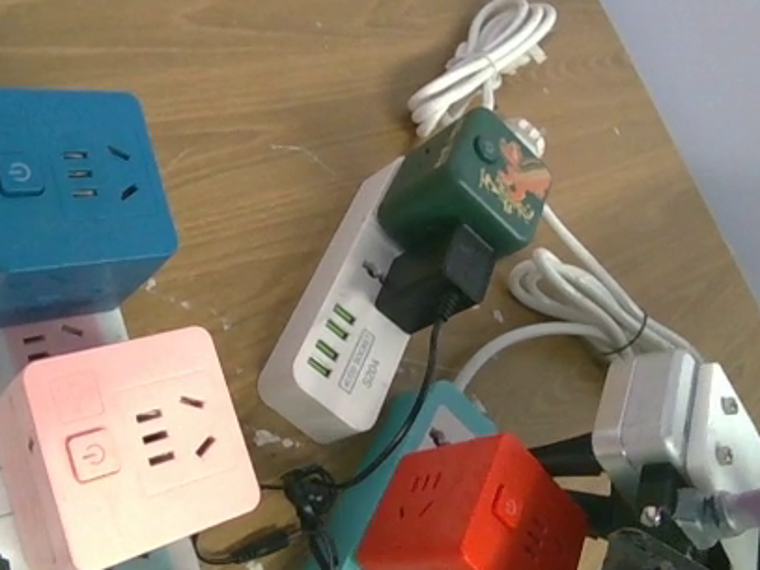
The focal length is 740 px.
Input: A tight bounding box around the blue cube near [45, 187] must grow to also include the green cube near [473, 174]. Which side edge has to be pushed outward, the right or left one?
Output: right
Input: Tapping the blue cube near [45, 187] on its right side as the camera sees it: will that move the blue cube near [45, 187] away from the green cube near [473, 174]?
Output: yes
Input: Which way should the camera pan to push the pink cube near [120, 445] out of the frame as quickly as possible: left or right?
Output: right
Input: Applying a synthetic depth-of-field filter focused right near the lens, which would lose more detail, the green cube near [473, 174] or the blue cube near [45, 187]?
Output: the green cube
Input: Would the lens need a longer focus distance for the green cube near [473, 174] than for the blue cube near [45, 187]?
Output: yes
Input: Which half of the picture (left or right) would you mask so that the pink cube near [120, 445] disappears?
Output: left
